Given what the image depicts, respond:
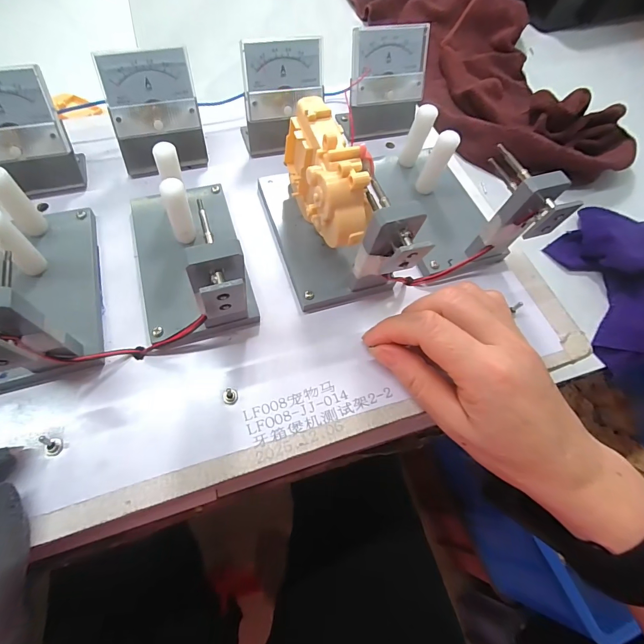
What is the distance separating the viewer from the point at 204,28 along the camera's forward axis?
492 millimetres

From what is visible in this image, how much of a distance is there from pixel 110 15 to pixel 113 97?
422mm

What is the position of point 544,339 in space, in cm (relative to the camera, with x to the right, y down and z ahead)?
(15.2, 0.9, 27.2)

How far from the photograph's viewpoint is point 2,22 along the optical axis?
417mm

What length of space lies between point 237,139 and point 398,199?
152 mm

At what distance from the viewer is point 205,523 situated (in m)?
1.030

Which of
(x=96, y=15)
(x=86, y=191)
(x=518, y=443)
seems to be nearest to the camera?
(x=518, y=443)

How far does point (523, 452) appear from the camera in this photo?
8.04 inches

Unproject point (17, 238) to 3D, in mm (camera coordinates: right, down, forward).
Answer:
(-180, -49, 195)

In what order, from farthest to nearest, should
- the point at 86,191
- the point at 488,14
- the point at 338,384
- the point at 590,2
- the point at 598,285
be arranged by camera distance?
the point at 590,2, the point at 488,14, the point at 598,285, the point at 86,191, the point at 338,384

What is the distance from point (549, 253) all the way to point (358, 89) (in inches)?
10.18

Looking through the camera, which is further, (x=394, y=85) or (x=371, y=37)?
(x=394, y=85)

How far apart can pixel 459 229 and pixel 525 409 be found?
145mm

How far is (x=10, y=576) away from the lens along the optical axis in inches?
6.55

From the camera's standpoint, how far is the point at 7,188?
195 mm

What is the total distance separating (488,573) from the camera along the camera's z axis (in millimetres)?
748

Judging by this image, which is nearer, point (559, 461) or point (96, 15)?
point (559, 461)

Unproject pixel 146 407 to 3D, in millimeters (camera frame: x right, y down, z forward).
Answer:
(-105, 49, 212)

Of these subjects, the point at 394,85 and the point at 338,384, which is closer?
the point at 338,384

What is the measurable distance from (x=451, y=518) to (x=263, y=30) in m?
0.975

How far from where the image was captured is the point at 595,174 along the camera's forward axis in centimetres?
43.7

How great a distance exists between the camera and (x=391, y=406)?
0.234 meters

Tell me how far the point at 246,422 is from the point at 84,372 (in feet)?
0.334
